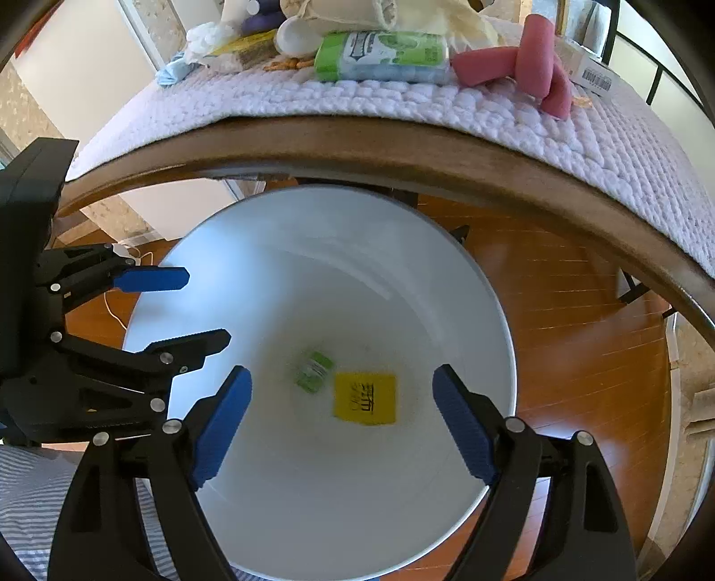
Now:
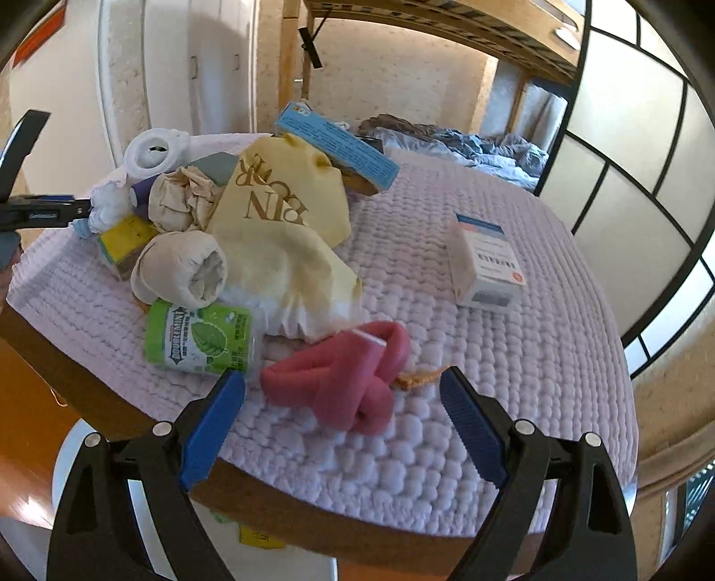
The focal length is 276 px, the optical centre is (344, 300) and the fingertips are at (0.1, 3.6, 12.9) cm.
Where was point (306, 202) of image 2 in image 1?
out of view
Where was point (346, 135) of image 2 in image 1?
out of view
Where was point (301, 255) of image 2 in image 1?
[453, 9]
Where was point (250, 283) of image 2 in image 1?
[415, 23]
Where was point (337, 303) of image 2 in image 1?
[492, 39]
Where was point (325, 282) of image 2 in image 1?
[479, 24]
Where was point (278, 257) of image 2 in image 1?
[434, 8]
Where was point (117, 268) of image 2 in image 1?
[240, 60]
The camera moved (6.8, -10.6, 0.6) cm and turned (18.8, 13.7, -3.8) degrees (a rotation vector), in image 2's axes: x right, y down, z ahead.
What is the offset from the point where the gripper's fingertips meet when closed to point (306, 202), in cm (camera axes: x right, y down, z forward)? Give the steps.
Match in image 1: out of view, so can't triangulate
Depth: about 13.8 cm
Right of the camera: about -2.0 cm
Down from the camera: about -5.2 cm
From the fingertips = (right, down, depth) - fingertips = (-2.0, -5.2, 13.8) - (0.1, 3.6, 12.9) = (-2.1, -8.8, 0.9) cm
If I closed now, would that point be between the fingertips? no
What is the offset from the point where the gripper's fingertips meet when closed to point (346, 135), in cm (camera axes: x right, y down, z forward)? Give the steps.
Match in image 1: out of view, so can't triangulate
Depth: about 16.0 cm
Right of the camera: about 0.1 cm
Down from the camera: about -11.0 cm
From the fingertips = (right, down, depth) - fingertips = (0.1, -11.0, 16.0) - (0.1, 3.6, 12.9) = (0.0, -14.6, 3.1) cm
If I closed now, would that point be between the fingertips? no
